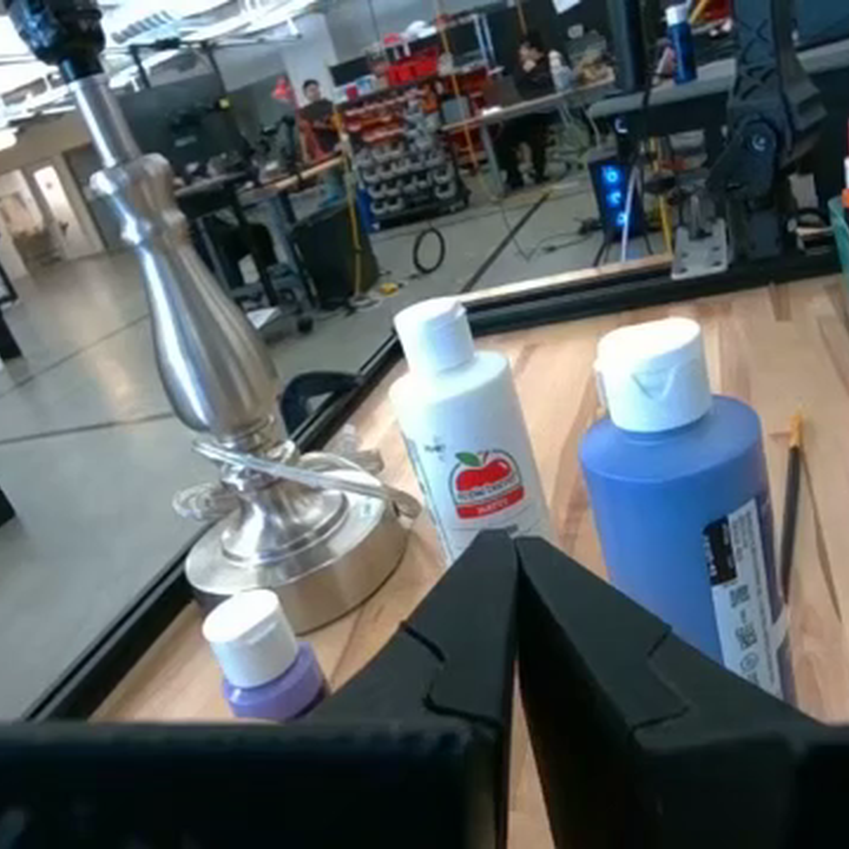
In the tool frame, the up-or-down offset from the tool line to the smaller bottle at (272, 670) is 14.0cm down.
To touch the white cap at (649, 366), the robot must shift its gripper 4.6cm right, 0.1cm up and 10.6cm forward.
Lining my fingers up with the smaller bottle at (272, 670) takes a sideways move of 7.9cm left.
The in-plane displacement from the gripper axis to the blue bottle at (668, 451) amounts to 5.2cm right and 2.2cm down.
